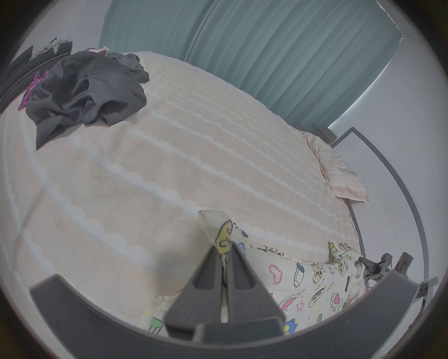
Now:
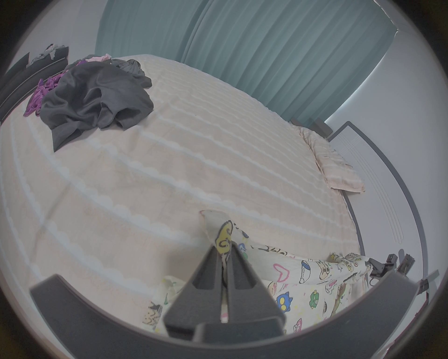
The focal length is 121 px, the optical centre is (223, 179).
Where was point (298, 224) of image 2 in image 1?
[305, 240]
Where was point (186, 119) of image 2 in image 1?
[182, 116]
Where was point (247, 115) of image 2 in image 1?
[250, 117]
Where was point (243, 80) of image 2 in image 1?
[247, 82]
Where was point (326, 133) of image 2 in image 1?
[329, 139]
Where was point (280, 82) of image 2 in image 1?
[284, 85]
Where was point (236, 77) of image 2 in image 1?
[240, 78]
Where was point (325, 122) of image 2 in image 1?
[329, 127]
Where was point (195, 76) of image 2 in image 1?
[197, 75]
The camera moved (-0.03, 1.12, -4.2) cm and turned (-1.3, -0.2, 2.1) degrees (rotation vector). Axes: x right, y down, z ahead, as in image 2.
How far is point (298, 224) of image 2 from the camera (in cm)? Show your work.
Same point in image 1: (305, 240)
Lens distortion: too large to triangulate
Depth ≈ 26.8 cm
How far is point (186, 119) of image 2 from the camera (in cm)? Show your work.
Same point in image 1: (182, 116)
Lens distortion: too large to triangulate
Depth ≈ 29.8 cm
